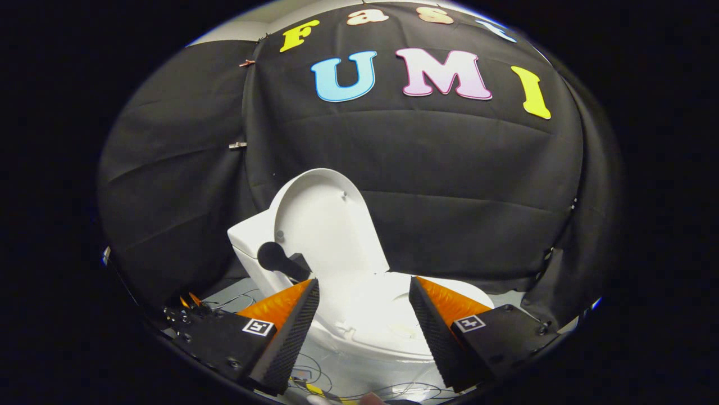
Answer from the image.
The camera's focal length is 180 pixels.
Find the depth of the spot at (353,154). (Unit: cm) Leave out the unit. 75.1
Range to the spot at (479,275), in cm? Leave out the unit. 80.5
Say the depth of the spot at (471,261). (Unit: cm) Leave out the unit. 78.6
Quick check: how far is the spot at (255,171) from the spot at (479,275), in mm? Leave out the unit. 1514
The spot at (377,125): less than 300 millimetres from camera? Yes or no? No.
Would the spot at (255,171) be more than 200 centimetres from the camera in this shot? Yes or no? No.
